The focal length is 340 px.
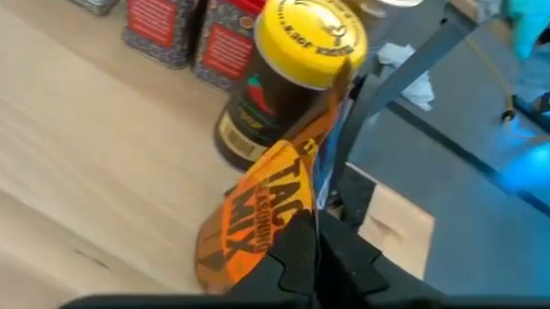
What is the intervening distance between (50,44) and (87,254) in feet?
0.61

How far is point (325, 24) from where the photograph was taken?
14.7 centimetres

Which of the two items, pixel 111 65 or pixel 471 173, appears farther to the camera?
pixel 471 173

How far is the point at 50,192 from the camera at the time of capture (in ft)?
0.62

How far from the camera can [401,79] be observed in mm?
1415

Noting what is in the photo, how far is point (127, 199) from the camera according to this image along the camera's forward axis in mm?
200

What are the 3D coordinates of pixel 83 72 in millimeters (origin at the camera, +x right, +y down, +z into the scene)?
(-121, -52, 220)

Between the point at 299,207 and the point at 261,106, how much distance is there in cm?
7.3

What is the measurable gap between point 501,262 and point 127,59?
190.4 centimetres

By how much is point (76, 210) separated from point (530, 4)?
93.1cm

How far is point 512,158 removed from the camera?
6.438ft

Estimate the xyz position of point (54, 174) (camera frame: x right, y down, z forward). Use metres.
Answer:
(-0.123, 0.011, 0.192)

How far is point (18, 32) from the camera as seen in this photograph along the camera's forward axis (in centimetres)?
21.4

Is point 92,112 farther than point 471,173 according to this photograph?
No

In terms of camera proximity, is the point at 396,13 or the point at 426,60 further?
the point at 426,60

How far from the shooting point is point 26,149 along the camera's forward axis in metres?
0.19

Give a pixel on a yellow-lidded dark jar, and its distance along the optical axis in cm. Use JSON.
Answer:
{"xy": [298, 68], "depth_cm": 14.1}

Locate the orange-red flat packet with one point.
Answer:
[260, 216]

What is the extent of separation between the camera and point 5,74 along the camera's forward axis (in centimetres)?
20.2
